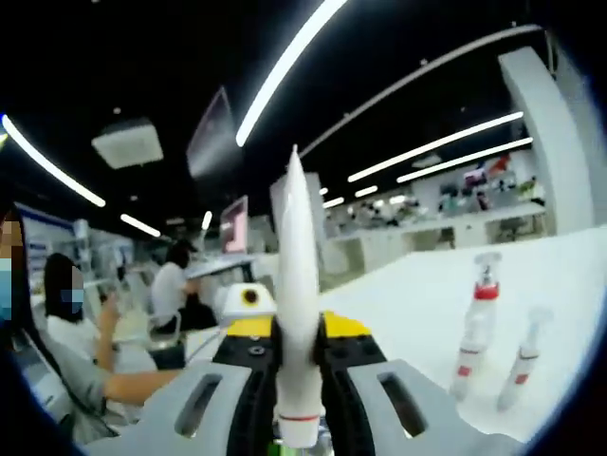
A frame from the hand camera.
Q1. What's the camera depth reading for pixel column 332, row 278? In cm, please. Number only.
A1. 360.1

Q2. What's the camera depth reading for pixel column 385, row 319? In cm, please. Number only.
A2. 42.0

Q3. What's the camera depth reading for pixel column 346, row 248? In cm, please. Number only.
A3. 353.8

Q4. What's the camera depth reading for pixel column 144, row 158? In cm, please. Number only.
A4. 222.9

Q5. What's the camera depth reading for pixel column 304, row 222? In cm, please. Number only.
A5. 9.4

